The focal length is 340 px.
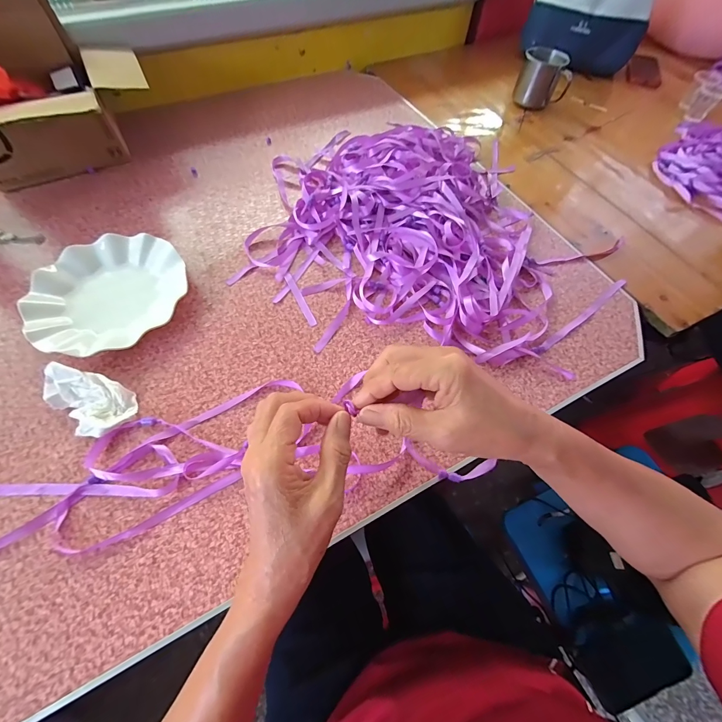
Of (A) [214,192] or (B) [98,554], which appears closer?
(B) [98,554]

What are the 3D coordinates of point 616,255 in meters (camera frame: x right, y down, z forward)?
(0.391, -0.162, 0.515)

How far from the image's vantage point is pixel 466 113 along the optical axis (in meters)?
0.688

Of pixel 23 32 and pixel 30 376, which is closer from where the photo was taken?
pixel 30 376

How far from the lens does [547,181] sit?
1.931 ft

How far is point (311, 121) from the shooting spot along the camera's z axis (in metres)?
0.662

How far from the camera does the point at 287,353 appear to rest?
0.410 metres

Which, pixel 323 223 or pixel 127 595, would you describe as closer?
pixel 127 595

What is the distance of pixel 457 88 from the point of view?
0.747 metres

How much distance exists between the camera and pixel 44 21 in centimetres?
49.5

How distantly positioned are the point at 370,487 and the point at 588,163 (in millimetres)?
693

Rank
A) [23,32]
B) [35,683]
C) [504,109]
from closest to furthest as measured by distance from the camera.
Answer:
[35,683], [23,32], [504,109]

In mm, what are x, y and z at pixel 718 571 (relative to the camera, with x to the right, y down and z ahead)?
(267, 157, 252)

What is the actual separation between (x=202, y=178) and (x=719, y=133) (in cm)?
95.1

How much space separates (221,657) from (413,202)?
0.536m

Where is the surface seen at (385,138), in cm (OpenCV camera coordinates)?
(4.2, -38.0, 57.5)

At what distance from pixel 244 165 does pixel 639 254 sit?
652 mm

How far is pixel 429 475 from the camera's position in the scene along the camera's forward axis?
347 mm

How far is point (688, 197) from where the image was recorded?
1.894 feet

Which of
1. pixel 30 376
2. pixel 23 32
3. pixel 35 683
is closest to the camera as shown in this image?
pixel 35 683

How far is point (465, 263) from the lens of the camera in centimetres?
46.6

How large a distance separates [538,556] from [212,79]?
3.589 feet

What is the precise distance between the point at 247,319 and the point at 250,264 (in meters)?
0.093
